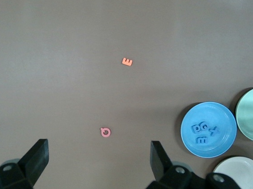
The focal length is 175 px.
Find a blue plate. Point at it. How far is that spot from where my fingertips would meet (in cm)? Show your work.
Where the fingertips would meet: at (99, 148), depth: about 16.4 cm
Blue plate: at (226, 119), depth: about 61.4 cm
Forward = object depth - fingertip depth = 61.4 - 16.4 = 45.0 cm
Right of the fingertips: about 42.2 cm
Down from the fingertips: about 6.8 cm
Total distance = sqrt(forward^2 + right^2 + down^2) = sqrt(45.0^2 + 42.2^2 + 6.8^2) = 62.1 cm
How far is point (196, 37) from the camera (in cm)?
61.4
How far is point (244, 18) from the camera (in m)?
0.616
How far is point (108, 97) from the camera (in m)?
0.615
